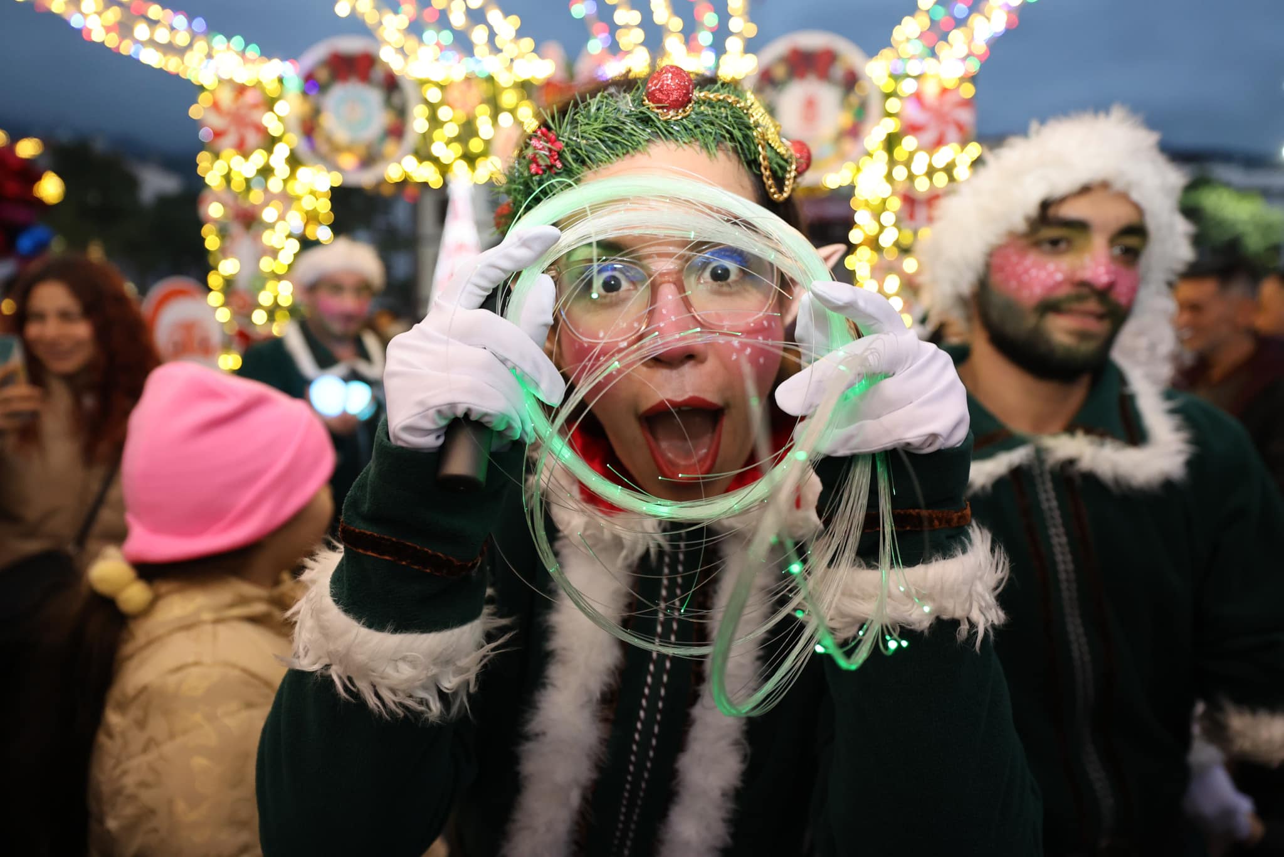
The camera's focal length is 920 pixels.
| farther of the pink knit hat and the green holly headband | the pink knit hat |
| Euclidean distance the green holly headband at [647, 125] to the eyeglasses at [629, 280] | 0.120 m |
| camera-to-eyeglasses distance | 0.577 m |
